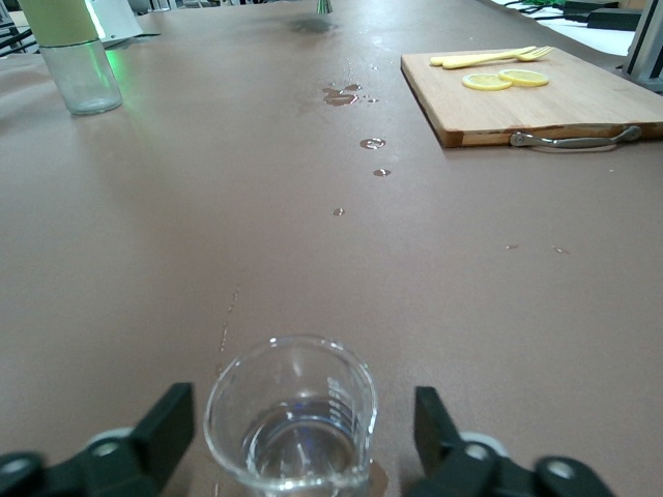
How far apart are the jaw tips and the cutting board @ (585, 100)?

430 millimetres.

